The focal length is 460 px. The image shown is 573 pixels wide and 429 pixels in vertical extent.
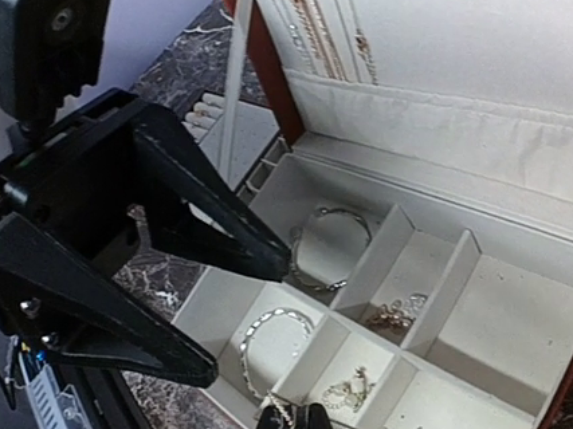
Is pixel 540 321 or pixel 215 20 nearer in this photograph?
pixel 540 321

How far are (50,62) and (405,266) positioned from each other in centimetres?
24.8

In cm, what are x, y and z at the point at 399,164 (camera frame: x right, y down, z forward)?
(6.8, -3.0, 27.3)

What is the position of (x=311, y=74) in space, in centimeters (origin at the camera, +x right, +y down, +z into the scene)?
(1.6, -8.7, 27.7)

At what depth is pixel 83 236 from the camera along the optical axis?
0.537 ft

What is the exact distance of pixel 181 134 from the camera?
167 millimetres

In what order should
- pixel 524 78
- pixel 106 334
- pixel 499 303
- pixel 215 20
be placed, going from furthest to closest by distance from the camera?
pixel 215 20 > pixel 499 303 > pixel 524 78 > pixel 106 334

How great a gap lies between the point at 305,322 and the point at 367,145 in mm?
126

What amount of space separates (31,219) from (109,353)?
2.06 inches

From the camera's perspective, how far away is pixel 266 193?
32.0 cm

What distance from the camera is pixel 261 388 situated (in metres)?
0.308

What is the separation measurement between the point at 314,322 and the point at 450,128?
0.158 m

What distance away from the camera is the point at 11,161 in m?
0.143

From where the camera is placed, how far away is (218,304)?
12.61 inches

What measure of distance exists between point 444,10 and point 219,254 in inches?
5.63

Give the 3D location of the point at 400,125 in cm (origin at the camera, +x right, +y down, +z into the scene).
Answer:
(6.5, -5.1, 25.4)

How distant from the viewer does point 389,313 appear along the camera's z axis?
0.933 ft

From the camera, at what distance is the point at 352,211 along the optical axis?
0.342 metres

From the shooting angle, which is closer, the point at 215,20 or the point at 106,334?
the point at 106,334

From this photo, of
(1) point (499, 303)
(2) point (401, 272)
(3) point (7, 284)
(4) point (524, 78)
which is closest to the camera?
(3) point (7, 284)

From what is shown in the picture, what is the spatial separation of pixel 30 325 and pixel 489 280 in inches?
9.68

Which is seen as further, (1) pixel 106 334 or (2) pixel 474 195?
(2) pixel 474 195

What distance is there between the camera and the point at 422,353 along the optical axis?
0.255 m
